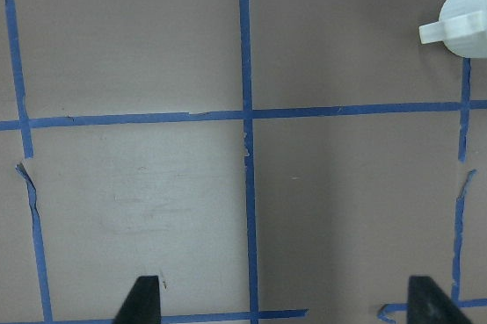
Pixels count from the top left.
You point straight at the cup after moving 187 mm right and 137 mm up.
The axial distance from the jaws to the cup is 201 mm.
